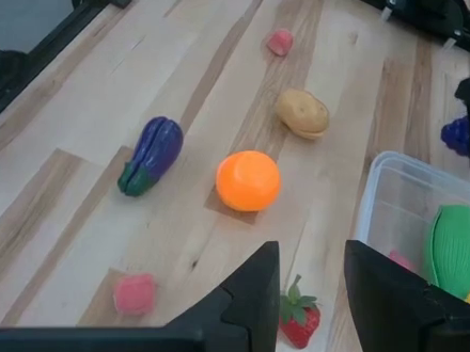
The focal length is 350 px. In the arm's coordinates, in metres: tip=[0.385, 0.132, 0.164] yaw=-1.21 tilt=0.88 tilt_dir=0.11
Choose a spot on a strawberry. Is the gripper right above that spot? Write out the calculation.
Strawberry: pixel (299, 321)
Spot straight below the gripper: (226, 323)
Error right in the image ≈ 0.048 m
Error up in the image ≈ 0.000 m
Image right, in the arm's axes = (cos(yaw), sin(yaw)) = (cos(-1.21), sin(-1.21)) = (0.353, -0.936)
Image up, in the arm's axes = (-sin(yaw), cos(yaw)) = (0.936, 0.353)
Move = error right × image right + error up × image up = 0.048 × (0.353, -0.936) + 0.000 × (0.936, 0.353) = (0.017, -0.045) m
Target = tip + move = (0.385, 0.132) + (0.017, -0.045) = (0.402, 0.087) m
Length of the move = √(0.017² + (-0.045)²) = 0.048 m
Lined up (within 0.02 m)? 0.048 ≥ 0.02, so no
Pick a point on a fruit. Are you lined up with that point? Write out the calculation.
Fruit: pixel (457, 132)
Spot straight below the gripper: (226, 323)
Error right in the image ≈ 0.241 m
Error up in the image ≈ 0.209 m
Image right, in the arm's axes = (cos(yaw), sin(yaw)) = (cos(-1.21), sin(-1.21)) = (0.353, -0.936)
Image up, in the arm's axes = (-sin(yaw), cos(yaw)) = (0.936, 0.353)
Move = error right × image right + error up × image up = 0.241 × (0.353, -0.936) + 0.209 × (0.936, 0.353) = (0.281, -0.152) m
Target = tip + move = (0.385, 0.132) + (0.281, -0.152) = (0.666, -0.020) m
Length of the move = √(0.281² + (-0.152)²) = 0.319 m
Lined up (within 0.02 m)? 0.319 ≥ 0.02, so no
